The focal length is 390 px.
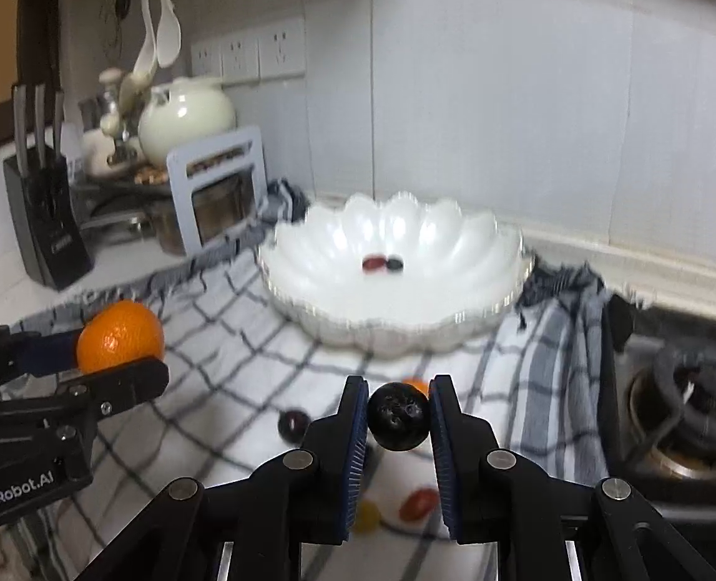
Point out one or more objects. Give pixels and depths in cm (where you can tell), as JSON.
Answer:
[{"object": "knife block", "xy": [46, 222]}, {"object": "gas burner", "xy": [698, 415], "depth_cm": 18.6}]

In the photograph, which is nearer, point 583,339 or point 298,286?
point 583,339

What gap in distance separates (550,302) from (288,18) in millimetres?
534

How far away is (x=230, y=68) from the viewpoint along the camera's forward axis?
54.6 centimetres

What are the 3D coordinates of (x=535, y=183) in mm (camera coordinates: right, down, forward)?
(225, -138, 441)

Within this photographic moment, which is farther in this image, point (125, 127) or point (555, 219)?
point (125, 127)

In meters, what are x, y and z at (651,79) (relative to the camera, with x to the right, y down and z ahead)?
(0.334, -0.249, 0.299)

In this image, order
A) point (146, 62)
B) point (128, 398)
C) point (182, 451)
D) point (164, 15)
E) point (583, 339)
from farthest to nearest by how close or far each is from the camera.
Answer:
point (146, 62), point (164, 15), point (583, 339), point (182, 451), point (128, 398)

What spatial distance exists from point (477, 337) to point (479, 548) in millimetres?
210

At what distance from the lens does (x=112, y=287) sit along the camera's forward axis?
0.465 meters

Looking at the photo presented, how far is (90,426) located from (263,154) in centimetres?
54.5

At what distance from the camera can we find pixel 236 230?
0.552 meters

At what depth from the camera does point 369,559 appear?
19.4cm

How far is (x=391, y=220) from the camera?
0.507 metres

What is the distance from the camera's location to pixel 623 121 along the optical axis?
34.4cm

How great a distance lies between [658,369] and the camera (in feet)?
0.760

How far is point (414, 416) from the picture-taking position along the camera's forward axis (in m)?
0.111

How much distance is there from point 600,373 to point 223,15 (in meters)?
0.722
